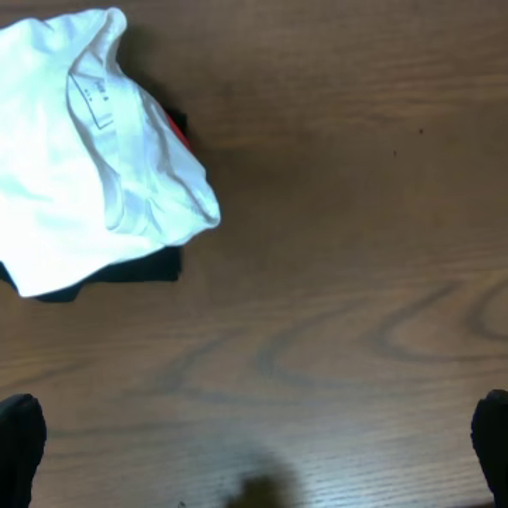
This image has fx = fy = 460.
Check: the white cloth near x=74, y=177 lies to the left of the end effector?
yes
Depth to the white cloth, please. Round it. Don't use digits.
thirty-four centimetres
